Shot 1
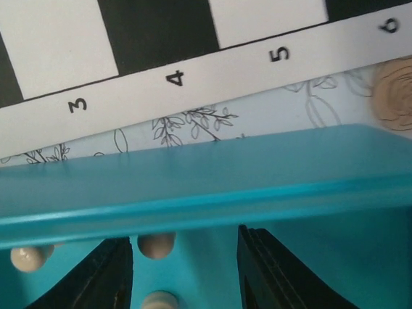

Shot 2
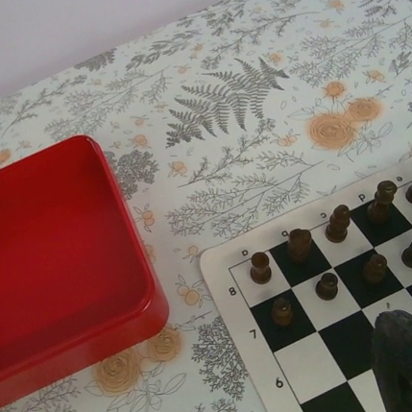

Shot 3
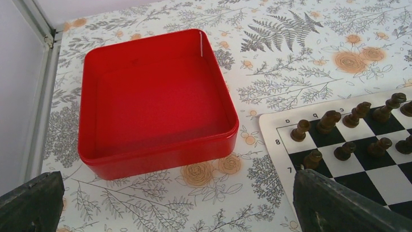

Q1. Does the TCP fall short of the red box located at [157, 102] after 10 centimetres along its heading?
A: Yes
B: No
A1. A

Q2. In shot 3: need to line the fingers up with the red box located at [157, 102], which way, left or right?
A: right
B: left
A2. B

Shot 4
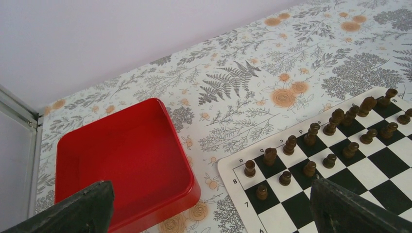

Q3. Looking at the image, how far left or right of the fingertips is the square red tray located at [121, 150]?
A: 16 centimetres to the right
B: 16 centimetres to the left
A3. B

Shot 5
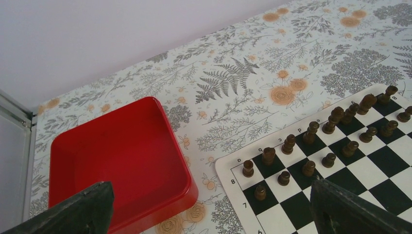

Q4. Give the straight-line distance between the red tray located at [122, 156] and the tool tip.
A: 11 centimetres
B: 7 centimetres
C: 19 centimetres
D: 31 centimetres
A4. D

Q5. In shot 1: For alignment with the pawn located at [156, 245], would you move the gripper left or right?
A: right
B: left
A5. B

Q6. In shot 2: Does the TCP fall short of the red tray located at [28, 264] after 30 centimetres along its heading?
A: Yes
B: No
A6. B

